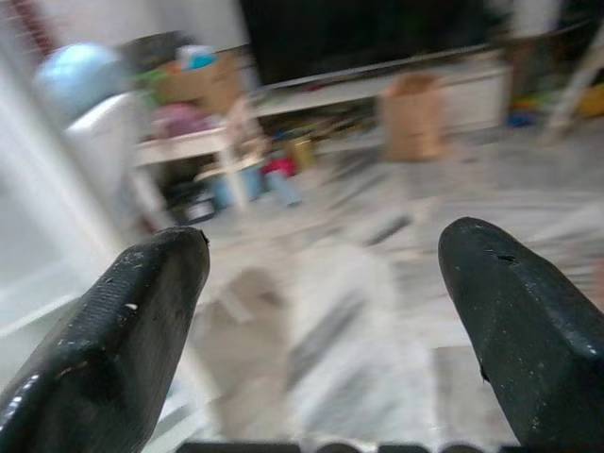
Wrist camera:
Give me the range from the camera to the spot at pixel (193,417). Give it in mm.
595 mm.

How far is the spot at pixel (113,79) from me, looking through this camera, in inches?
29.8 in.

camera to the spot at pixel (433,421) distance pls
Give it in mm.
863 mm.

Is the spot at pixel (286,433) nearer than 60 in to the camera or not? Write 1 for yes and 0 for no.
1

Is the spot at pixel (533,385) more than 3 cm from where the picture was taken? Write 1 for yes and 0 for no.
1

